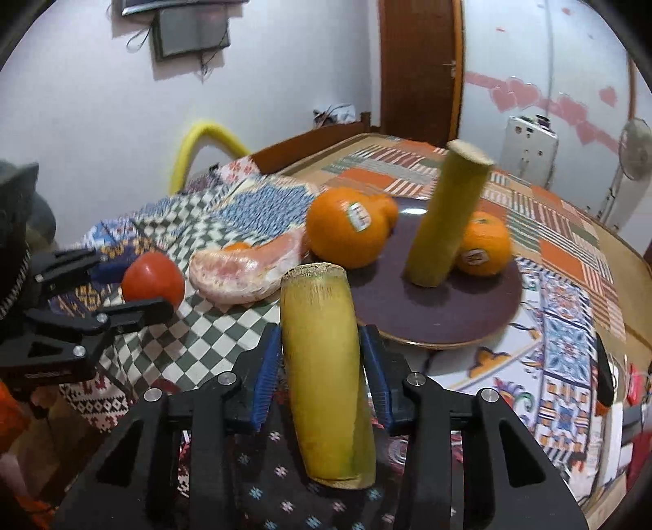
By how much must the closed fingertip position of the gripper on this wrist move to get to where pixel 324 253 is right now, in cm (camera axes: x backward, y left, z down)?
(-5.6, -0.3, -4.9)

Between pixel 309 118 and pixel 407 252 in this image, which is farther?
pixel 309 118

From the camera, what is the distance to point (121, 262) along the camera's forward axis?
149 mm

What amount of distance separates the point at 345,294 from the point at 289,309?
2.7 cm

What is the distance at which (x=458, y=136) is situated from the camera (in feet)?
5.15

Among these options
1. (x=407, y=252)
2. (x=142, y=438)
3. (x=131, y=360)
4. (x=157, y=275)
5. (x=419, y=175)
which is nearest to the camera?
(x=142, y=438)

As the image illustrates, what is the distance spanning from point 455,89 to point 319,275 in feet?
6.74

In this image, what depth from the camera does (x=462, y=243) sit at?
17.4 cm

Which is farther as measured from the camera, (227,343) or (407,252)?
(407,252)

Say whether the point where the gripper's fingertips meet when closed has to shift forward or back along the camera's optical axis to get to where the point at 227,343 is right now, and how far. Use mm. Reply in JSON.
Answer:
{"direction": "forward", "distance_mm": 43}

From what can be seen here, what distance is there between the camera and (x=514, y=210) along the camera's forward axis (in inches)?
25.11

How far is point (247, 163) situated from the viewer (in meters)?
0.72

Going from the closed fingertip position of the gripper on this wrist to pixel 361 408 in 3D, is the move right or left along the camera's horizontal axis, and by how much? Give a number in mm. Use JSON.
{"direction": "right", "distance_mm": 18}

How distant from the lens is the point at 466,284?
0.612ft

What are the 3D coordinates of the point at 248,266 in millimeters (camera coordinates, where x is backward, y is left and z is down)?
(-194, 55, -3)

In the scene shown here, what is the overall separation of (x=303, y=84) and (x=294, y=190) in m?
1.68

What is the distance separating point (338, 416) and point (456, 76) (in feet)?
6.93

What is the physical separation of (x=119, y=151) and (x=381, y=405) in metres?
1.28

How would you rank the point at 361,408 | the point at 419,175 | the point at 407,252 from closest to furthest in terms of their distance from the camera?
the point at 361,408, the point at 407,252, the point at 419,175

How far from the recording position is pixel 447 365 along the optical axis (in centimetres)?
14.8

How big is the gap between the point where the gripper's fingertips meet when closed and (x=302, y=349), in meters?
0.03

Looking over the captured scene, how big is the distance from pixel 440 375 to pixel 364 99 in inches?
110.35

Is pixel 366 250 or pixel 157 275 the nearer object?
pixel 157 275

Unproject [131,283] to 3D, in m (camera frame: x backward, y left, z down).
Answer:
(-0.128, 0.120, 0.008)

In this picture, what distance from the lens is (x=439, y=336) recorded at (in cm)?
14.4

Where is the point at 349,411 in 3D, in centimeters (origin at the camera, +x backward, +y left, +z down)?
(-9.4, -1.3, 6.0)

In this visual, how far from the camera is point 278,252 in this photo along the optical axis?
0.20m
